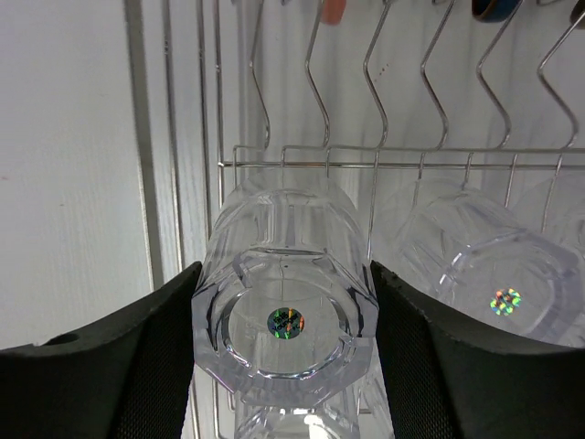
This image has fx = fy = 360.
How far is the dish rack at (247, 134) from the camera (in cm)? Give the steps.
Physical size: about 26.5 cm
Edge pixels: (202, 128), (579, 128)
Size in the image = 579 - 202 = 377 px
Distance = focal length * physical size / size in the image = 360 * 26.5 / 377 = 25.3 cm
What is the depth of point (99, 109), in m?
0.247
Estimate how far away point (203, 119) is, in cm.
24.8
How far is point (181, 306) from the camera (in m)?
0.109
